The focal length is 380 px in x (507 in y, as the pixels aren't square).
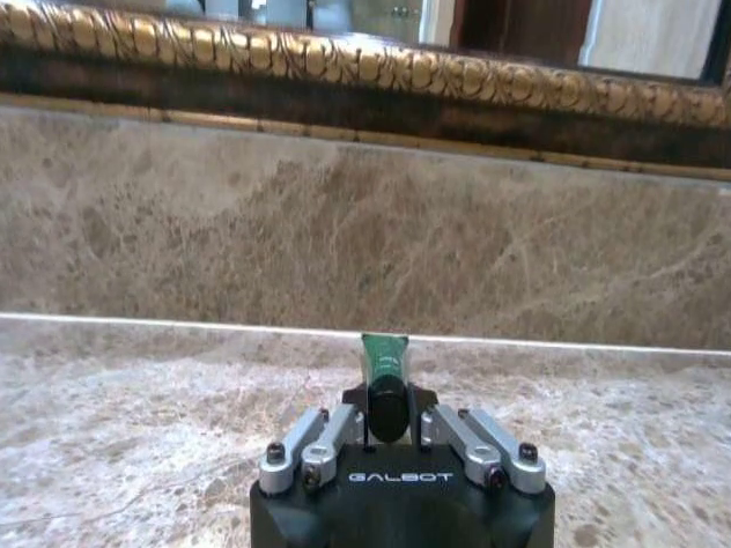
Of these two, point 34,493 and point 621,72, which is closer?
point 34,493

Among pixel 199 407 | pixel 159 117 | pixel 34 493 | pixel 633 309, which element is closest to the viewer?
pixel 34 493

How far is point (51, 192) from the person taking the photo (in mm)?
289

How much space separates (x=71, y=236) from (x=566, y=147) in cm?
40.4

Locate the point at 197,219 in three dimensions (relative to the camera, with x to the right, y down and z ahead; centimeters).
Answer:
(-13.5, -3.3, 30.2)

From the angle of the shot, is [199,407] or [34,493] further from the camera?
[199,407]

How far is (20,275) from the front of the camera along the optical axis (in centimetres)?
30.0

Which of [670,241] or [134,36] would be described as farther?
[670,241]

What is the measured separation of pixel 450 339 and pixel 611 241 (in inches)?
6.19

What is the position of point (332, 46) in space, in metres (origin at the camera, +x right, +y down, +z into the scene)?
(-0.024, -0.123, 0.273)

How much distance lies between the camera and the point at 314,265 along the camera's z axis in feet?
1.040

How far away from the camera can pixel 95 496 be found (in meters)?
0.178

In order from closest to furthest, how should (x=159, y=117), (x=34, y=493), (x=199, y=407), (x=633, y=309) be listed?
(x=34, y=493) < (x=199, y=407) < (x=159, y=117) < (x=633, y=309)

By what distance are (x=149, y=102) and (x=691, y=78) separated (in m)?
0.438

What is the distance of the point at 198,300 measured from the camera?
0.315m

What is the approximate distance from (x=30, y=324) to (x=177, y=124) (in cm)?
16.7

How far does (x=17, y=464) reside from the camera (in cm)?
18.9

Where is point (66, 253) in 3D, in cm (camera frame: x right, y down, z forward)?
(-23.8, -1.2, 29.9)

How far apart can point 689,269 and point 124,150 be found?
49.2cm

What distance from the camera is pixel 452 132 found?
303 mm

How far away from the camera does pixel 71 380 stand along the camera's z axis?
9.64 inches

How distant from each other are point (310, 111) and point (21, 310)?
0.865ft

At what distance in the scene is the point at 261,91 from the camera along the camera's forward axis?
28.2 cm
